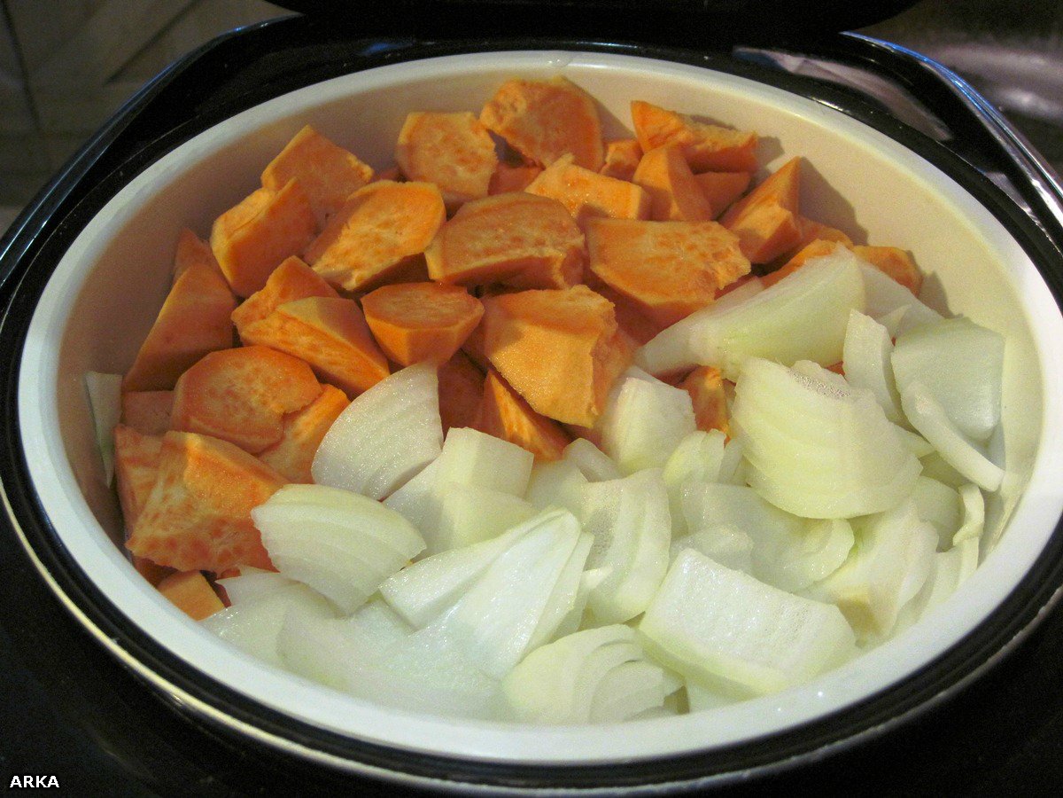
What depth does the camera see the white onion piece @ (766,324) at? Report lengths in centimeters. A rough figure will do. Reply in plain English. The white onion piece @ (766,324) lies at roughly 31 centimeters from the camera.
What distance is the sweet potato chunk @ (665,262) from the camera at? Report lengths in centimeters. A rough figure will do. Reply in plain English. In camera coordinates, the sweet potato chunk @ (665,262) has a depth of 33 centimeters.
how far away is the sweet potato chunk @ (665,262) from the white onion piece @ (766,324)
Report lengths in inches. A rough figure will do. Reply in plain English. The direct distance between the white onion piece @ (766,324) and the sweet potato chunk @ (665,262) works out to 1 inch.
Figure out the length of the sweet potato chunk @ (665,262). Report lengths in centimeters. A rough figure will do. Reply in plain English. The span of the sweet potato chunk @ (665,262) along its longest direction is 4 centimeters.
